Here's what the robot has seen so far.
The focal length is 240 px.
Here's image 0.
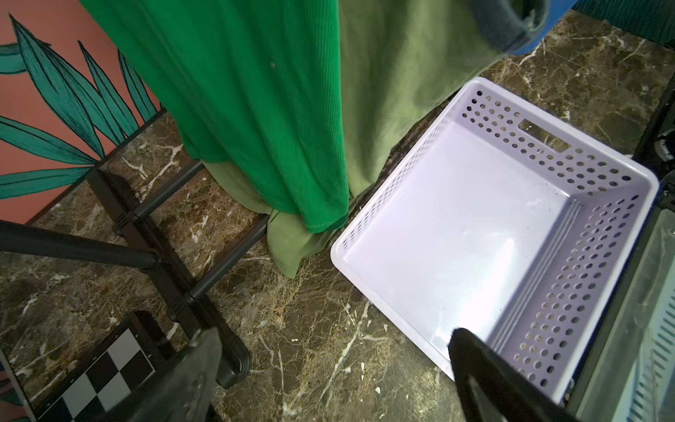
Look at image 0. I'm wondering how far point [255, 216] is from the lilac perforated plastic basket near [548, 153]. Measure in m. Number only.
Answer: 0.460
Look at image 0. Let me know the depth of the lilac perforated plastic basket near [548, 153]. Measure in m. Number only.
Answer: 0.354
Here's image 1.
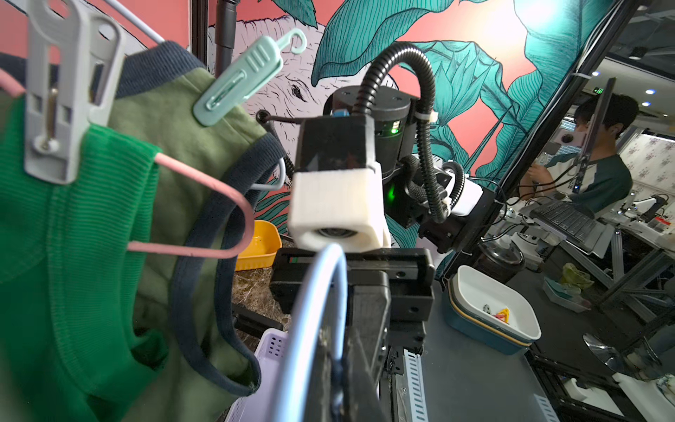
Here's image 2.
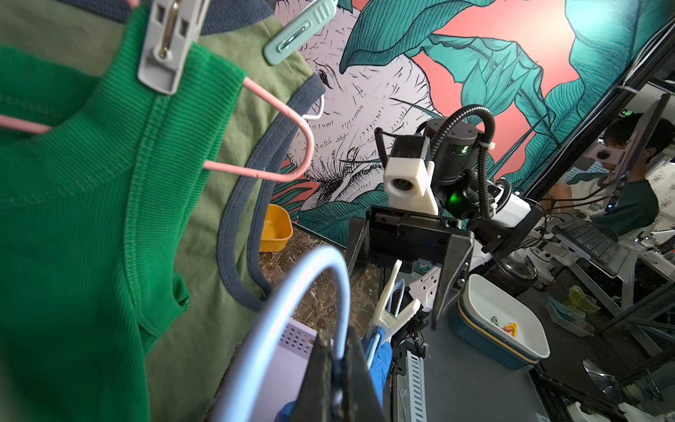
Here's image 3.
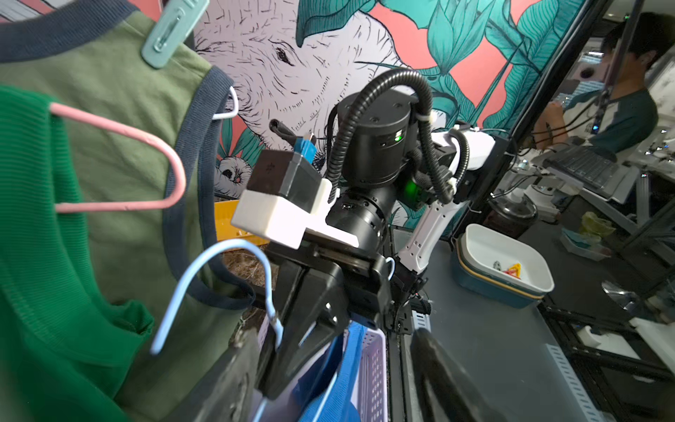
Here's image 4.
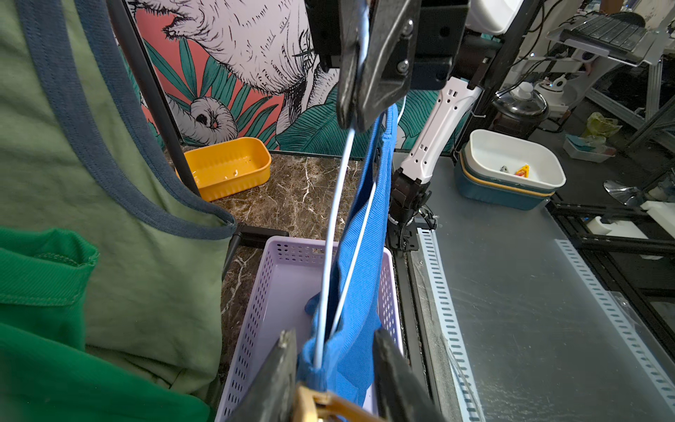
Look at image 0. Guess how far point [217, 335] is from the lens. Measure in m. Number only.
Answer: 0.095
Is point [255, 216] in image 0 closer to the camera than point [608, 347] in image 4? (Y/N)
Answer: Y
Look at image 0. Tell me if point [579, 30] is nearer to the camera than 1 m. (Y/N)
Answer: Y
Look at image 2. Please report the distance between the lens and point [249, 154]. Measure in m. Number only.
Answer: 0.191
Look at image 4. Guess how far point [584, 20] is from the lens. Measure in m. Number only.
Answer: 0.575
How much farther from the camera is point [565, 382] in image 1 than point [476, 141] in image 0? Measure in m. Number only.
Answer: 0.302
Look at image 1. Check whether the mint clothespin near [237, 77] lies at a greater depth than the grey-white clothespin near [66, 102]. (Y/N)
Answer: Y
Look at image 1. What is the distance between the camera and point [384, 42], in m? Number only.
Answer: 0.636
